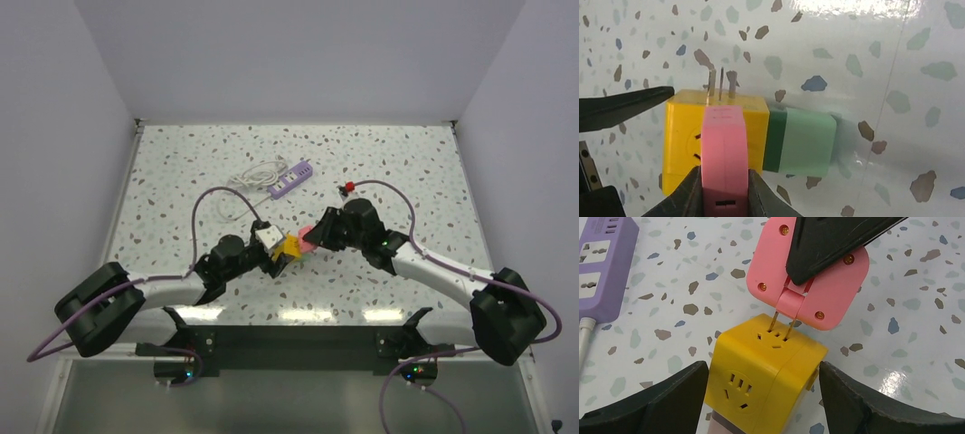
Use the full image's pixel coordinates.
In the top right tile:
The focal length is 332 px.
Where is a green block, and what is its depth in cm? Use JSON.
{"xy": [798, 142], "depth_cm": 21.1}
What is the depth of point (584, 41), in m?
0.463
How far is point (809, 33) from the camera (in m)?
0.229
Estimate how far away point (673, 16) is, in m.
0.325
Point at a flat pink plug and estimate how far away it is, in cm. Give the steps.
Position in the image: (724, 174)
Edge pixels: (703, 190), (748, 188)
Apparent span = sqrt((748 - 703)^2 + (190 - 188)^2) = 45 px
Real span: about 1.6 cm
Depth = focal length * real span / apparent span = 332 * 1.6 / 45 = 11.8 cm
